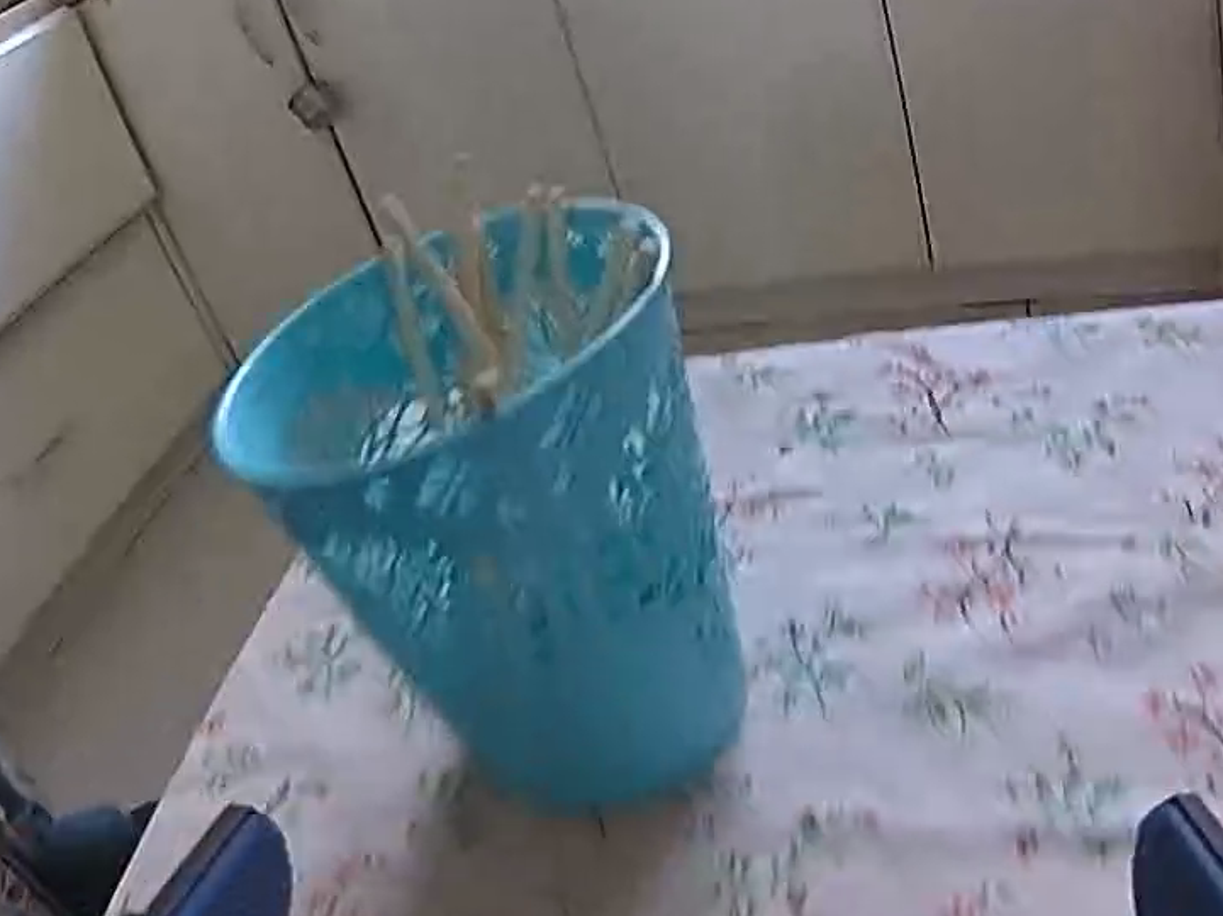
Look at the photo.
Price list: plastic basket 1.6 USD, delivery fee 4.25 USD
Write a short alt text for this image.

Teal plastic basket of tan sticks on a floral tablecloth.

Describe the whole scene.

A teal plastic container with small openings in its sides stands on a table covered with a floral-print cloth, and several thin tan sticks or stalks poke up inside it. Pale cupboard doors line the background. Two dark blue gripper tips show at the bottom edge of the slightly blurry picture.

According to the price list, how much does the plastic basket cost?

1.6 USD

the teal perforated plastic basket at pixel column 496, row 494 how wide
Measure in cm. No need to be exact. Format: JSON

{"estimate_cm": 11}

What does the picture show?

It shows a teal perforated plastic container holding thin tan stick-like items on a table with a floral cloth, in front of pale cupboards.

